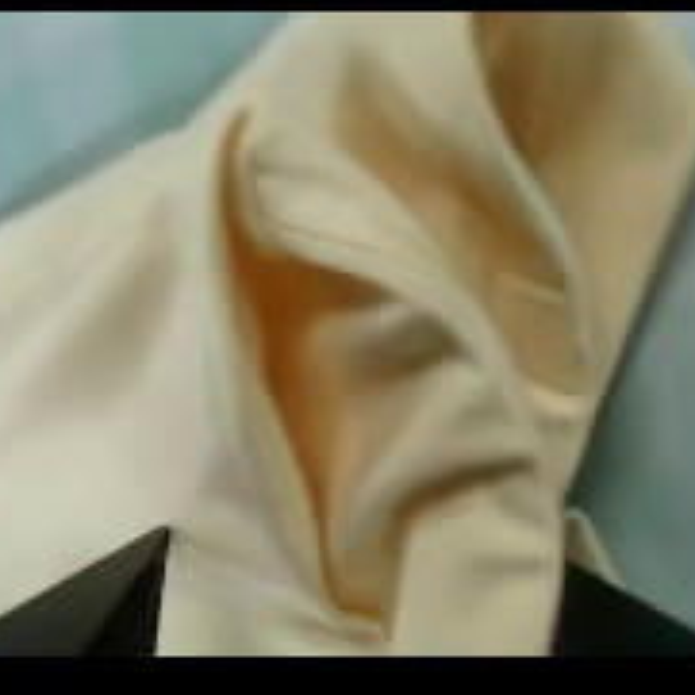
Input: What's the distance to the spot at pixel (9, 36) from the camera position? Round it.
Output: 0.24 m
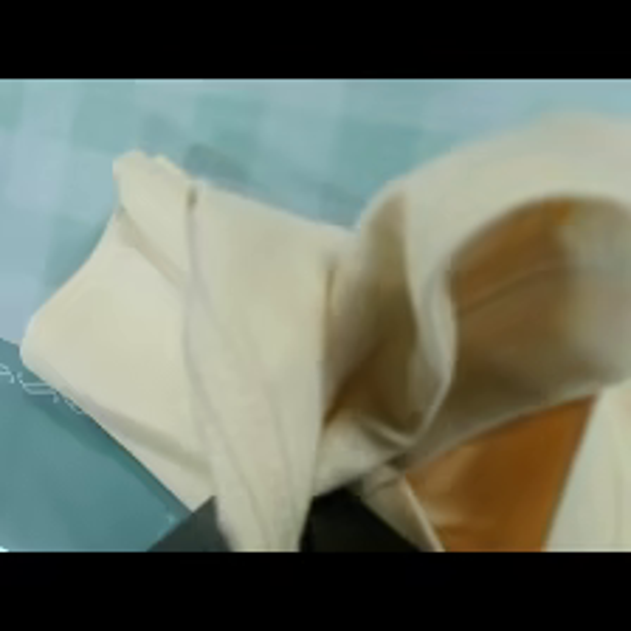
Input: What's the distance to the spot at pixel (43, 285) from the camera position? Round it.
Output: 0.38 m
